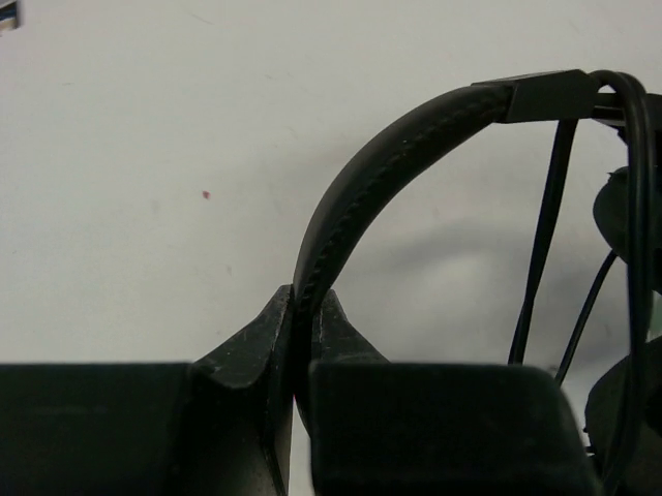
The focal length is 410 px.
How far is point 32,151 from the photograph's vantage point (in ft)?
1.317

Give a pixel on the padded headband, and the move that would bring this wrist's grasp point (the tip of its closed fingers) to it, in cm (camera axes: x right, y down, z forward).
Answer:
(384,166), offset (2.0, -3.7, -5.4)

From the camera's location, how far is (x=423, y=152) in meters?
0.094

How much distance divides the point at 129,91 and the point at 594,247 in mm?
398

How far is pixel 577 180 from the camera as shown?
0.857ft

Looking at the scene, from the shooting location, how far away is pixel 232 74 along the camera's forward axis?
0.343 metres

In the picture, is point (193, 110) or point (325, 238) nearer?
point (325, 238)

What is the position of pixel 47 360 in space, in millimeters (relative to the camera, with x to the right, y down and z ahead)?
(-255, 100, 371)

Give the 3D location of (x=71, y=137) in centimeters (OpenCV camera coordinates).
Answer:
(-24.3, -11.0, 38.8)

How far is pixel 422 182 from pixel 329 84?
10.9cm

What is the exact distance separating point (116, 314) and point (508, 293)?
1.040 ft

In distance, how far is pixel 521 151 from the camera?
10.73 inches

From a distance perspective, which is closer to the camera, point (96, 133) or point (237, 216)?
point (237, 216)

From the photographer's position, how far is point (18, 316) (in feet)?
1.267

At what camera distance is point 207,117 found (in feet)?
1.137

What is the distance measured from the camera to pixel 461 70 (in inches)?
11.38

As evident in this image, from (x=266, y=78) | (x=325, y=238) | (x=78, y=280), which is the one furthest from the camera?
(x=78, y=280)

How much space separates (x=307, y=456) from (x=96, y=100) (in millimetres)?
369
